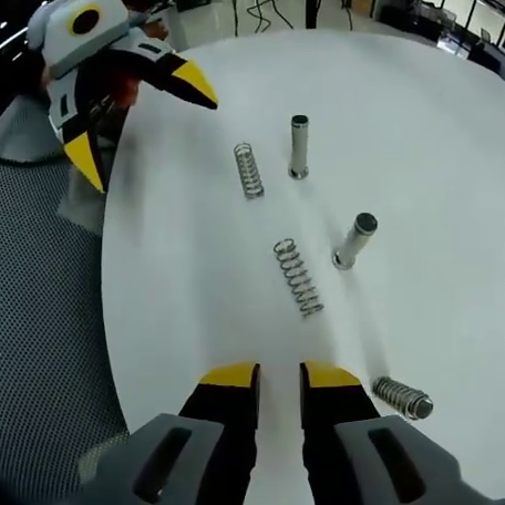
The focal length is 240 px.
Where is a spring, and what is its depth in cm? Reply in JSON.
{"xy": [305, 294], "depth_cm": 15.6}
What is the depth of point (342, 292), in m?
0.155
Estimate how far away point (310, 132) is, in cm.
20.4
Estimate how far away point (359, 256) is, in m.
0.162
